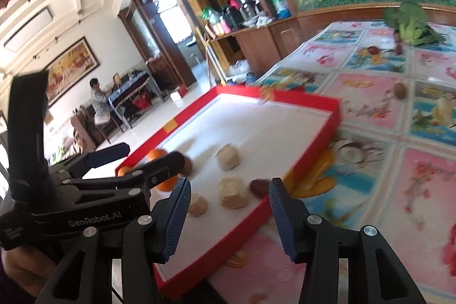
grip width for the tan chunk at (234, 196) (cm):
2.5
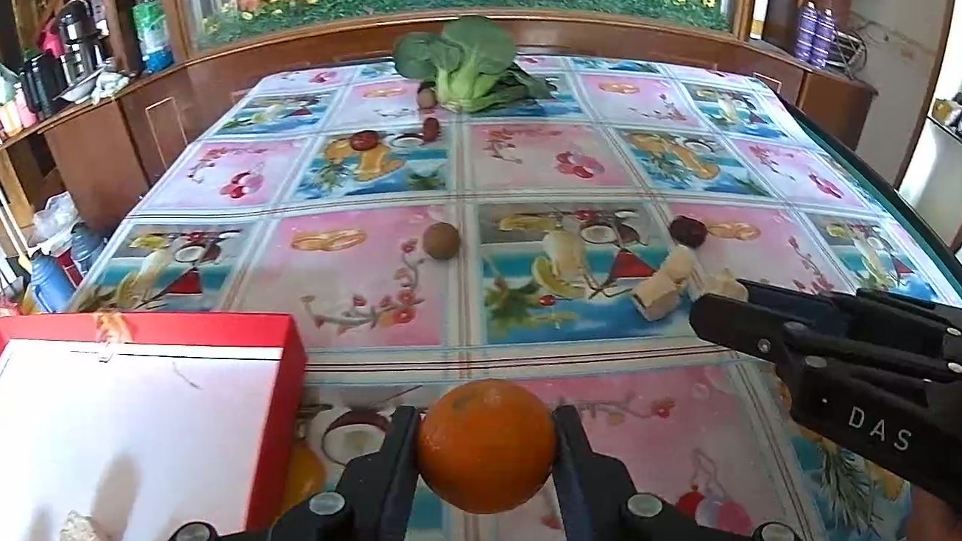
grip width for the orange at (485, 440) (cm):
3.2
